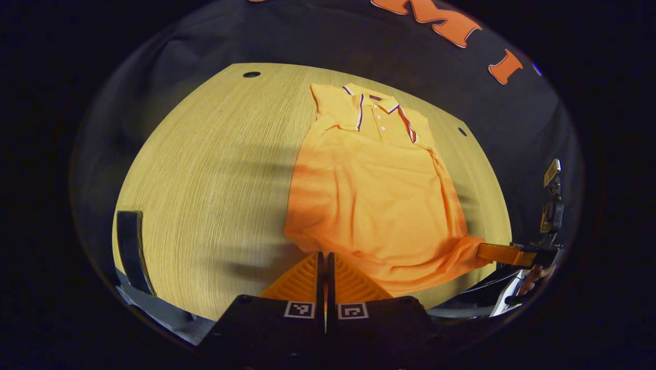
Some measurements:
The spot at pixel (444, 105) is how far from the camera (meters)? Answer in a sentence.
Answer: The z-distance from the camera to the spot at pixel (444, 105) is 0.584 metres.
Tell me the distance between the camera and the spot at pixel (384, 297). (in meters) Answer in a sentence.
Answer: The camera depth at the spot at pixel (384, 297) is 0.073 metres.
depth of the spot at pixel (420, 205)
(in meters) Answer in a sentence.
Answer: In camera coordinates, the spot at pixel (420, 205) has a depth of 0.290 metres.
